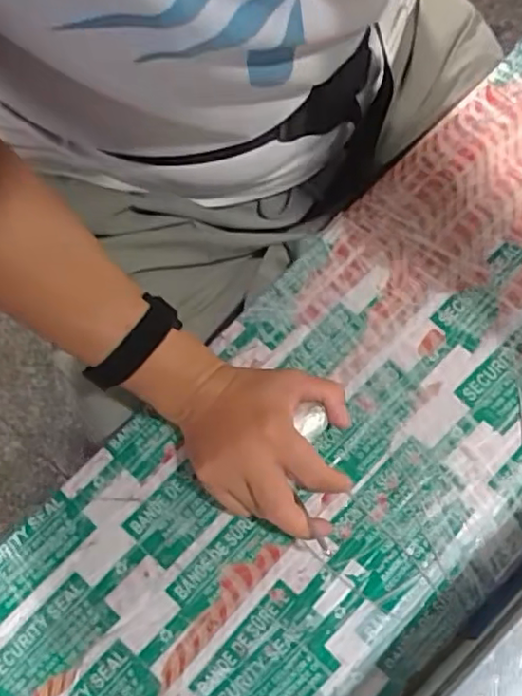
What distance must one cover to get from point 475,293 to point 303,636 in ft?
1.07

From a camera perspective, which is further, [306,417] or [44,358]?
[44,358]

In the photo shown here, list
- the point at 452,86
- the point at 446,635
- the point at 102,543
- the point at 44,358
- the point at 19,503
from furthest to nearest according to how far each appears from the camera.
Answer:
1. the point at 44,358
2. the point at 19,503
3. the point at 452,86
4. the point at 102,543
5. the point at 446,635

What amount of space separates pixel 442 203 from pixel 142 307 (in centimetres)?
29.2

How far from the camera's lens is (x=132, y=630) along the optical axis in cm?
45.3

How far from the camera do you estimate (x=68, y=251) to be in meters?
0.43

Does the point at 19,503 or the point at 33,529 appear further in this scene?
the point at 19,503

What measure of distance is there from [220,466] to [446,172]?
1.142ft

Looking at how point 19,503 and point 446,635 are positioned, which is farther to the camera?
point 19,503

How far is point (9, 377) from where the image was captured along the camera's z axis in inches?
54.44

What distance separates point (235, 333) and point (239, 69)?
21.5 centimetres

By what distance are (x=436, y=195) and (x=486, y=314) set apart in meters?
0.13

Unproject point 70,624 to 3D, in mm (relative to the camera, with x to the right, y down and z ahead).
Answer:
(-151, 221, 461)

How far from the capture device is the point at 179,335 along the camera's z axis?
477 mm

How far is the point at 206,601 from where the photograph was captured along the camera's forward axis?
0.45 meters

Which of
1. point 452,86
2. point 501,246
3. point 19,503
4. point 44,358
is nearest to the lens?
point 501,246

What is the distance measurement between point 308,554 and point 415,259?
0.907 ft

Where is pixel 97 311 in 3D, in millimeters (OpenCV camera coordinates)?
(-106, -18, 431)

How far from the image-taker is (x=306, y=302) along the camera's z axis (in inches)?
21.81

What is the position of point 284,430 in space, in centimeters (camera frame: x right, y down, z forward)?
(1.9, 6.3, 44.0)

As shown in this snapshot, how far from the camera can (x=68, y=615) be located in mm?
464

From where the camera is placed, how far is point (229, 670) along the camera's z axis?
42.8 cm

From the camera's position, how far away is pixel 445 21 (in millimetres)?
620
